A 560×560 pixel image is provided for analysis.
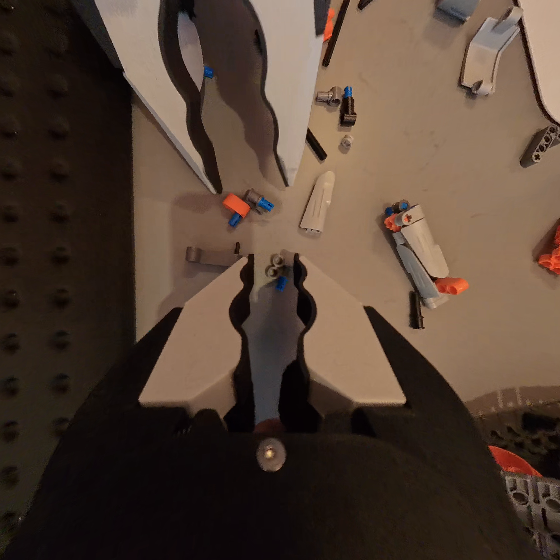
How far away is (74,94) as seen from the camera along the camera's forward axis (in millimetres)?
129

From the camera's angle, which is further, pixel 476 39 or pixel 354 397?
pixel 476 39

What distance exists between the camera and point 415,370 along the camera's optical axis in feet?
0.235

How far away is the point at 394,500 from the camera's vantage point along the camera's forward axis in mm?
44

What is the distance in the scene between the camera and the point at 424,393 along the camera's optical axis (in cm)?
6.6

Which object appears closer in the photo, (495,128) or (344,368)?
(344,368)

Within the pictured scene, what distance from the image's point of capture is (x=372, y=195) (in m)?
0.169

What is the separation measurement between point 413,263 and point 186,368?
0.476ft

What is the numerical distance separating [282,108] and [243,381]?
0.110m

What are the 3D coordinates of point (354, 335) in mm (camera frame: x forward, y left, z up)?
(82, -24, -18)

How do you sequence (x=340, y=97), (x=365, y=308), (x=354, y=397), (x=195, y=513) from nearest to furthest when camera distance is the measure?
(x=195, y=513) < (x=354, y=397) < (x=365, y=308) < (x=340, y=97)

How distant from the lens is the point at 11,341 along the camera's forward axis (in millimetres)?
121

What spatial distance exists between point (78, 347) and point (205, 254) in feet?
0.262

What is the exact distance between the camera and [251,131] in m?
0.161

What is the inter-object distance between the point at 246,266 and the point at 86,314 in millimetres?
88

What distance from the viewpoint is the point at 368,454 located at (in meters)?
0.050

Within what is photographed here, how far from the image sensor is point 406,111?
0.571 feet

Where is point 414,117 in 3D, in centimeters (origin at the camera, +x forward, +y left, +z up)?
(17.5, -9.2, 11.1)

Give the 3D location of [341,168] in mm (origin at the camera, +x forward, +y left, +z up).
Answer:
(168, -41, 74)

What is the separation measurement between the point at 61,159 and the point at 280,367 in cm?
16.6

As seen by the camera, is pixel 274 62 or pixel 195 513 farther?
pixel 274 62

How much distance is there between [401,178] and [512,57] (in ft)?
0.408

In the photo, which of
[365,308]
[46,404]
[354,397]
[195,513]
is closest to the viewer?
[195,513]
